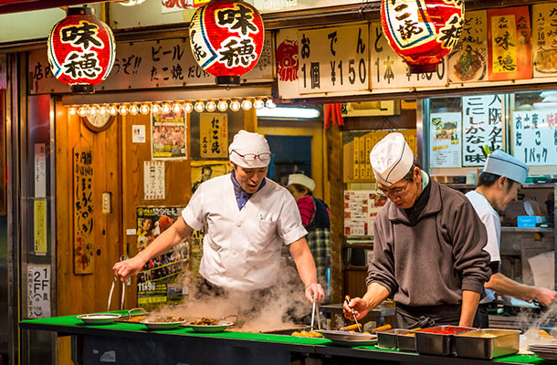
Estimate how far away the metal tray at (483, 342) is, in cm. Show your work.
Edge pixels: (454, 344), (520, 344)
True size ~ 36.9 cm
Size in the image = 520 - 454 = 66 px
Focal length ~ 800 px
Distance = focal length * true size / size in the image = 800 * 36.9 / 66 = 447.3 cm
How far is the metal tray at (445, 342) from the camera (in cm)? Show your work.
Edge pixels: (418, 330), (474, 330)
True size ~ 32.3 cm
Size in the image = 474 - 418 = 56 px
Distance = focal length * true size / size in the image = 800 * 32.3 / 56 = 461.4 cm
